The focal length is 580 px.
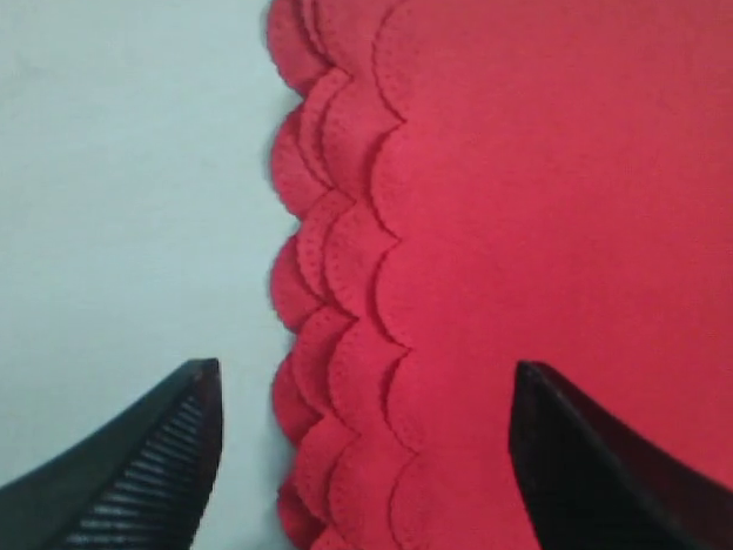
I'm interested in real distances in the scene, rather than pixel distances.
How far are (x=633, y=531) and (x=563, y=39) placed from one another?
143 mm

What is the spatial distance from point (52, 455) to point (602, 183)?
0.608 ft

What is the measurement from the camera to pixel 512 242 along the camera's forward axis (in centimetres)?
18.1

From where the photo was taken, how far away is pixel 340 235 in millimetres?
172

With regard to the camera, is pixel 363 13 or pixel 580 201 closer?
pixel 363 13

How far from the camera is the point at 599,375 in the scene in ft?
0.65

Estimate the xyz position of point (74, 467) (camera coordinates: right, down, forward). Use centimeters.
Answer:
(-3.8, 2.5, 7.7)

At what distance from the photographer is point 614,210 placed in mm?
186

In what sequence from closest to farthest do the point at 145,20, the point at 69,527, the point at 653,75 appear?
the point at 69,527 → the point at 145,20 → the point at 653,75

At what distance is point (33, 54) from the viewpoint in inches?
6.00

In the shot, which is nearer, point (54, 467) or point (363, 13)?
point (54, 467)

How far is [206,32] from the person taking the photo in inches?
6.26

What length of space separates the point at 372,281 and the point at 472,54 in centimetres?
7.3

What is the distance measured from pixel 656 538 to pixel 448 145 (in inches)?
4.90

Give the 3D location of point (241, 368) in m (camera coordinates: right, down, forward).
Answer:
(-0.038, 0.028, 0.179)

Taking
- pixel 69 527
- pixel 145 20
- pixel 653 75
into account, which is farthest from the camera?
pixel 653 75

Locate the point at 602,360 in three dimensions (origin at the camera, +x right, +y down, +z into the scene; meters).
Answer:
(0.079, 0.028, 0.197)

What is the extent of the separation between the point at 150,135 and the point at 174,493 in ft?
0.34

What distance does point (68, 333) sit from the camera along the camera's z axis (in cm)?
16.8

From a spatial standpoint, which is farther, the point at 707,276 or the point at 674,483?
the point at 707,276

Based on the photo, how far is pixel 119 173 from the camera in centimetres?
16.2

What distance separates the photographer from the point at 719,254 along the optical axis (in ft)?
0.64

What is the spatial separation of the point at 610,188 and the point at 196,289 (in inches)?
5.20
